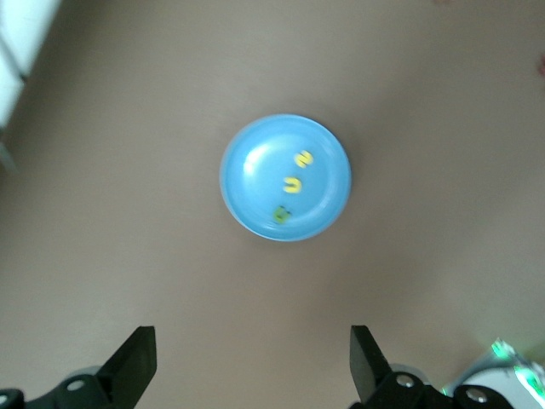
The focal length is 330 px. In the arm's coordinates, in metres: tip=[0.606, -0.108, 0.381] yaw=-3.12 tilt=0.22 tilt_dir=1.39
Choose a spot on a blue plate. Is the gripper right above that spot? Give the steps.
Blue plate: pixel (284, 175)
Going straight down, the gripper lands at: (279, 175)
Gap right in the picture: about 0.009 m
Gap up in the picture: about 0.001 m
Picture right, in the arm's axes = (cos(yaw), sin(yaw)) = (cos(-3.12), sin(-3.12)) = (-1.000, -0.022)
Picture up, in the arm's axes = (-sin(yaw), cos(yaw)) = (0.022, -1.000)
Move = gap right * picture right + gap up * picture up = 0.009 * (-1.000, -0.022) + 0.001 * (0.022, -1.000) = (-0.009, -0.001) m
Goal = tip + move = (0.606, -0.108) + (-0.009, -0.001) = (0.597, -0.109) m
Distance to move = sqrt((-0.009)^2 + (-0.001)^2) = 0.009 m
Lined up (within 0.02 m)? 0.009 < 0.02, so yes
